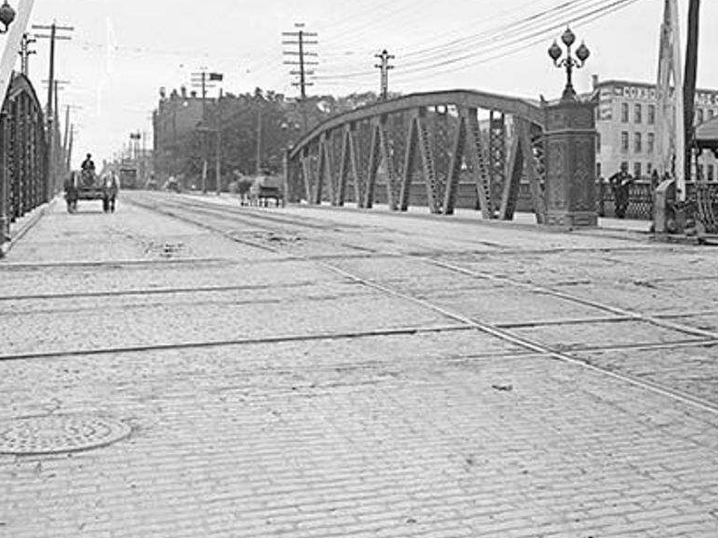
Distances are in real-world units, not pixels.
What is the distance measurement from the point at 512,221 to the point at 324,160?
1007 inches

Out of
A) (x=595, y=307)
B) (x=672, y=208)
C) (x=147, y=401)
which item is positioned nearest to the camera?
(x=147, y=401)

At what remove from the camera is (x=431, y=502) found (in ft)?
14.1

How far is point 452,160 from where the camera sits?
1461 inches

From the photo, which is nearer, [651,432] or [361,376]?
[651,432]

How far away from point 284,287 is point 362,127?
137ft

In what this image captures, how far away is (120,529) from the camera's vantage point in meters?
4.10

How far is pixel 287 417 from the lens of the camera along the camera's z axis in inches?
232

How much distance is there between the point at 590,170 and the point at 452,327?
19.9 meters

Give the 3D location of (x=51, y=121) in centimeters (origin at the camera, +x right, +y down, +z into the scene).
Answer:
(-1724, -859, 6282)

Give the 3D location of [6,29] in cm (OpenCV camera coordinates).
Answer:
(-619, -432, 1958)

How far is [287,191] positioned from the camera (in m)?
66.5

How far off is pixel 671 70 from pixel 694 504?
18957 mm

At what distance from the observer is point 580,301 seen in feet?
36.1

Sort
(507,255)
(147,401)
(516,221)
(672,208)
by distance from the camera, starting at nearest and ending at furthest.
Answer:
(147,401)
(507,255)
(672,208)
(516,221)

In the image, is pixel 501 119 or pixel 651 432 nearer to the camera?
pixel 651 432

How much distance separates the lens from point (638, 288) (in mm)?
12285

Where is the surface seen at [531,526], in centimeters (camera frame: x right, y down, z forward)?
(65, 95, 396)

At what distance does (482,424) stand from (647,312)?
193 inches

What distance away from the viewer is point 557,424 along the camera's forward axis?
5.53 meters

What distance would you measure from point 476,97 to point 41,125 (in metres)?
20.8

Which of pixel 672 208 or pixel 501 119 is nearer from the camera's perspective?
pixel 672 208

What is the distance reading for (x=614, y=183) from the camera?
3489 centimetres
